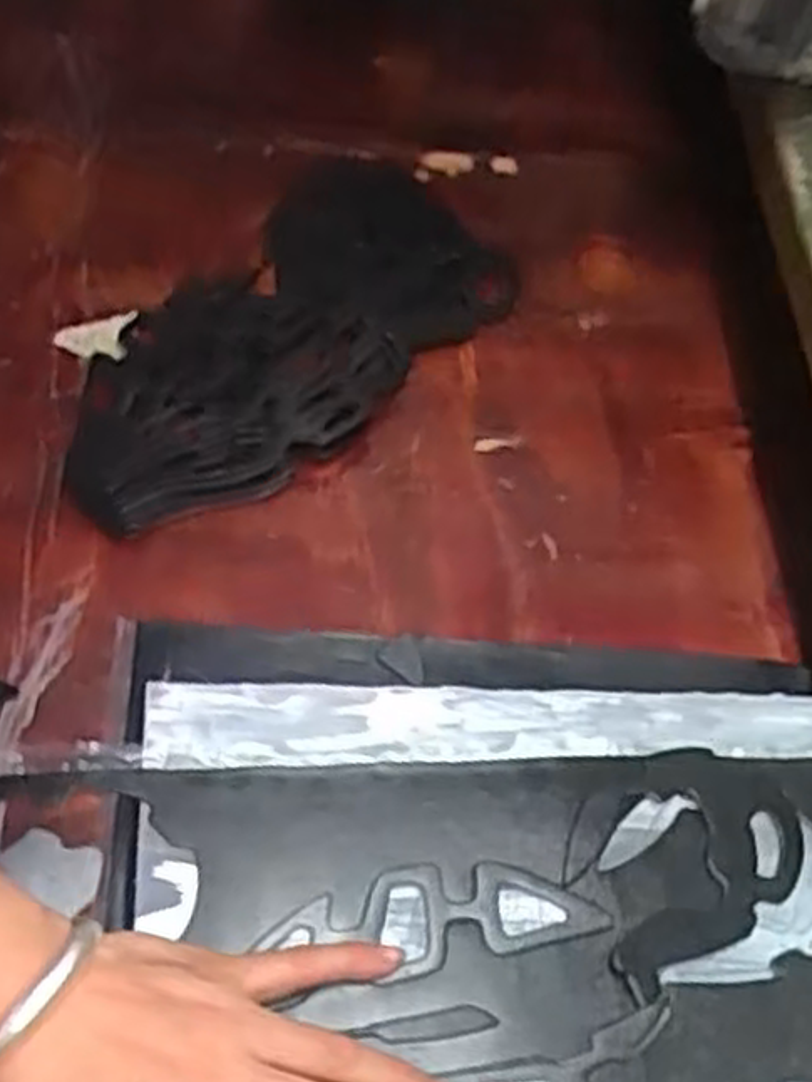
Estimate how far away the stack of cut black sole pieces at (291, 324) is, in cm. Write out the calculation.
Edges: (82, 513), (452, 209)
Actual size ≈ 24.9 cm
Apparent size = √((452 − 82)² + (513 − 209)²) = 479 px
Focal length ≈ 1230 px
Depth = focal length × actual size ÷ apparent size = 1230 × 24.9 ÷ 479 = 63.9 cm
